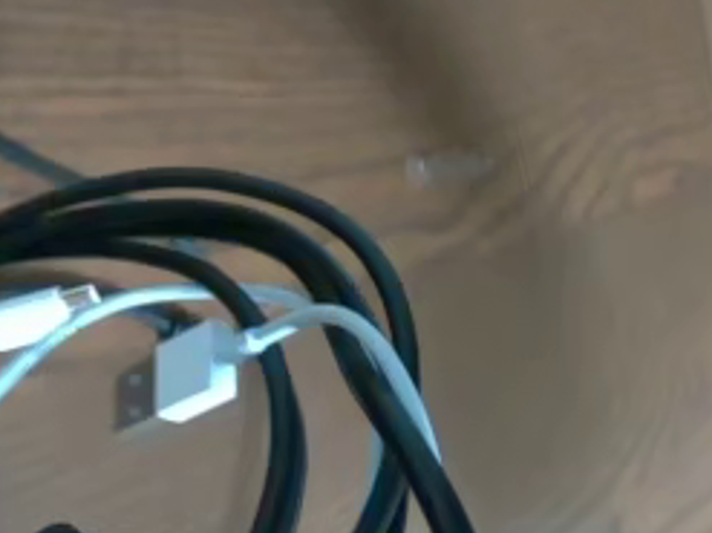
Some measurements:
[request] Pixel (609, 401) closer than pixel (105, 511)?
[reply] no
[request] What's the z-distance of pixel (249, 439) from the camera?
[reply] approximately 34.0 centimeters
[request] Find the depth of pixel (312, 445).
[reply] approximately 36.5 centimeters
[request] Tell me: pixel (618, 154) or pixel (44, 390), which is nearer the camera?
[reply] pixel (44, 390)
